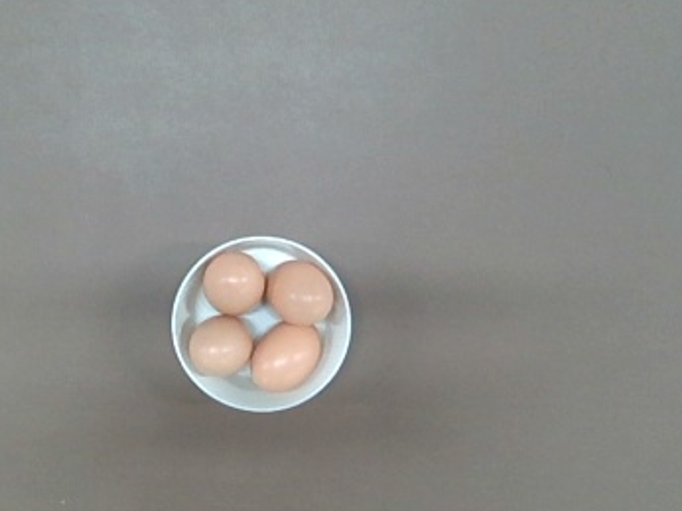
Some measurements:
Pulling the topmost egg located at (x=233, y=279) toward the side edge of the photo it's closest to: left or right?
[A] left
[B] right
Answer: A
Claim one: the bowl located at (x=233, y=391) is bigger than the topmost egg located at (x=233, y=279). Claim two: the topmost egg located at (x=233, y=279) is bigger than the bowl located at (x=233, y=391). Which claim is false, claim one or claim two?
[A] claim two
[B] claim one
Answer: A
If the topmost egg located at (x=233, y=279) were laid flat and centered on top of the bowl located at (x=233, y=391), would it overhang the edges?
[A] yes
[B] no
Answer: B
